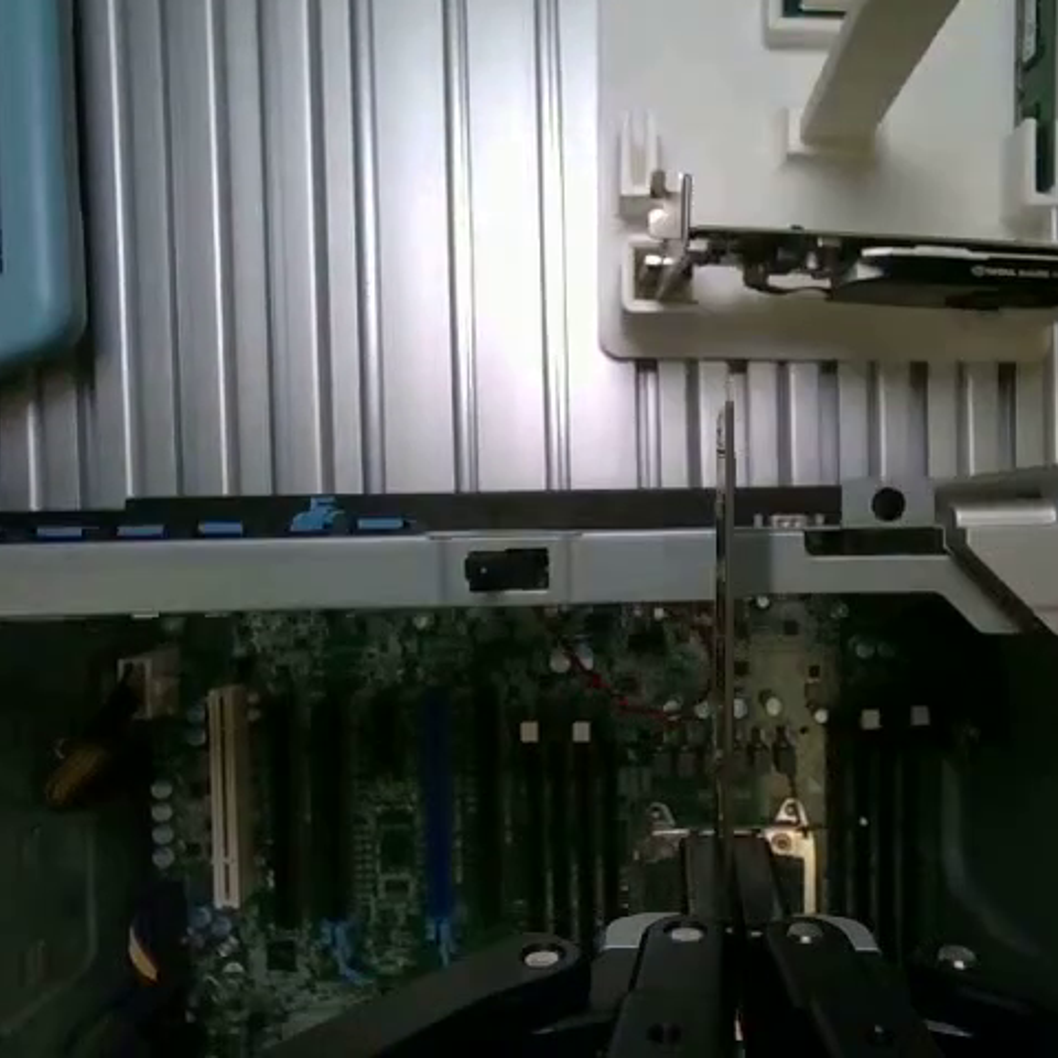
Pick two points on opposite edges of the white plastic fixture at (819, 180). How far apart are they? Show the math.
Actual size ≈ 18.1 cm
Opposite edges: (600, 180), (1034, 180)
Size in pixels = 1034 - 600 = 434 px
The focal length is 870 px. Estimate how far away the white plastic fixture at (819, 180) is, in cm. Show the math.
Depth = focal length * actual size / size in pixels = 870 * 18.1 / 434 = 36.3 cm
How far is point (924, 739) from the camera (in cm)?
36.7
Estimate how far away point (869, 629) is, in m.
0.368
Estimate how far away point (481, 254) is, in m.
0.370
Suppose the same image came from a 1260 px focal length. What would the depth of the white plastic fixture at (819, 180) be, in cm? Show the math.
Depth = focal length * actual size / size in pixels = 1260 * 18.1 / 434 = 52.5 cm
